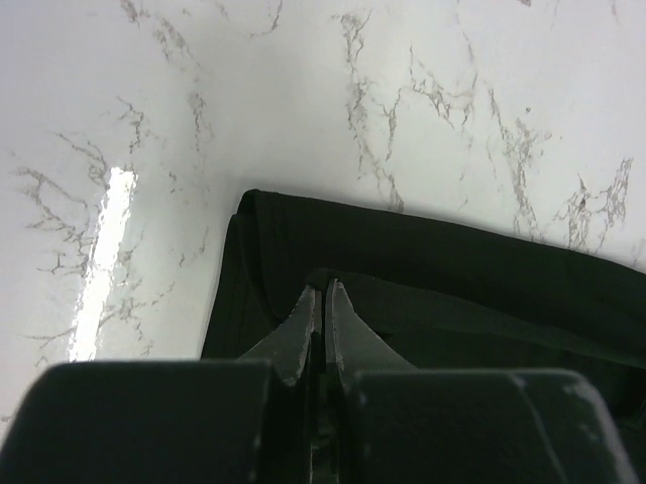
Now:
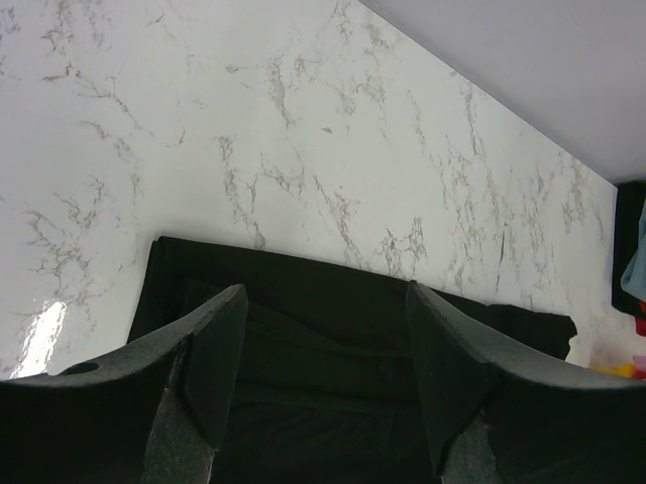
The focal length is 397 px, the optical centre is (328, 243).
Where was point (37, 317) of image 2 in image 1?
[66, 337]
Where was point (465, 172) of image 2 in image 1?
out of view
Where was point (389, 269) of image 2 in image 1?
[569, 241]
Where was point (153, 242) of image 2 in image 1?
[233, 214]
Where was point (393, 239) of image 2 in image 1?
[585, 195]
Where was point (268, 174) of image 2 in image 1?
[419, 89]
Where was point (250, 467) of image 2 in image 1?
out of view
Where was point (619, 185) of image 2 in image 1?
out of view
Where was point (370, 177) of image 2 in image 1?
[575, 92]
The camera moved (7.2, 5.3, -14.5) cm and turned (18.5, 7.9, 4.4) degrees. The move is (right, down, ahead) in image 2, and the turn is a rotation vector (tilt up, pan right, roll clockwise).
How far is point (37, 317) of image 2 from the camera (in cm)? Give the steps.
Match in image 1: (66, 337)
Lens distortion: small
With the camera's turn undone = (66, 337) rotated by (-18.5, -7.9, -4.4) degrees = (-60, 543)
Disparity in y = 543 − 317 = 226 px
Pixels from centre = 543 − 243 = 300 px
Depth = (focal length × move down − pixels from centre × move ahead) / disparity = (397 × 5.3 − 300 × (-14.5)) / 226 = (2104.1 − (-4350)) / 226 = 6454.1 / 226 = 28.6 cm
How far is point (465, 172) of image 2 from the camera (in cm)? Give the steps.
Match in image 1: out of view, so can't triangulate
Estimated depth ≈ 51.8 cm
